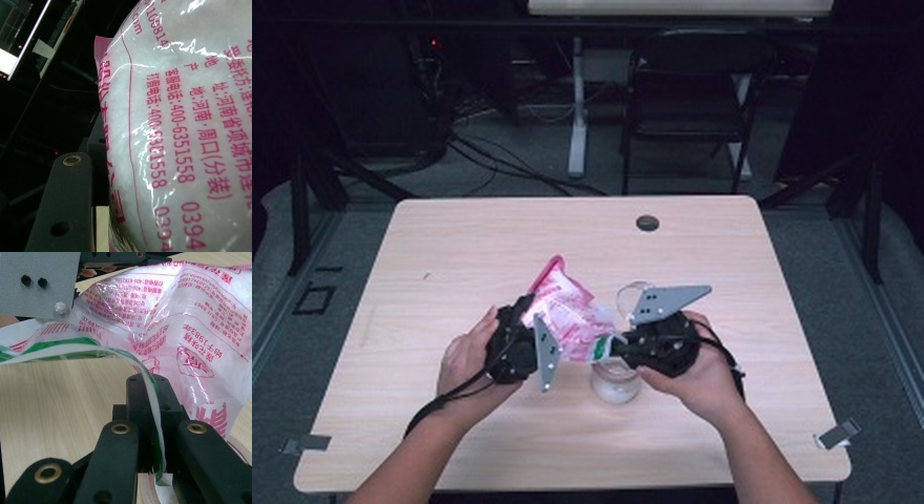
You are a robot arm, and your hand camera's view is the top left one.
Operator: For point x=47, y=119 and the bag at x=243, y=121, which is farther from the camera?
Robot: Point x=47, y=119.
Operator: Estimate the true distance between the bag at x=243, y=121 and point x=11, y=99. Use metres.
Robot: Roughly 2.051 metres.
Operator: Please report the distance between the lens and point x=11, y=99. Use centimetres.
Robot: Roughly 187.3 centimetres.
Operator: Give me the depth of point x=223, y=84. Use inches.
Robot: Roughly 2.7 inches.
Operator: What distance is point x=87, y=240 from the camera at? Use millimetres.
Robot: Roughly 52 millimetres.
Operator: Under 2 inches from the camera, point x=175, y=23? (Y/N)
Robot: N.
